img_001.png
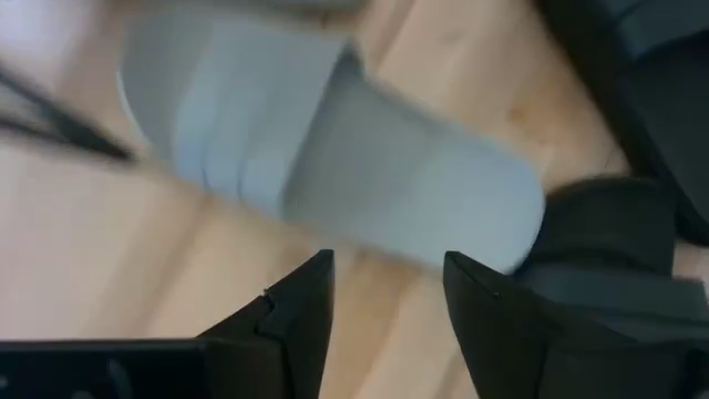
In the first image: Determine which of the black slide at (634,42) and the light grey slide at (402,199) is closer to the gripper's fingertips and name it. the light grey slide
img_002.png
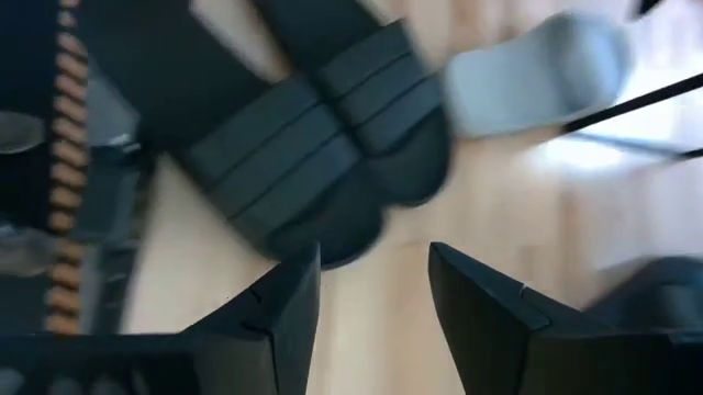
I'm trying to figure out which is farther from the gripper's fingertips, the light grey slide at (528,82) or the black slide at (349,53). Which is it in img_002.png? the light grey slide
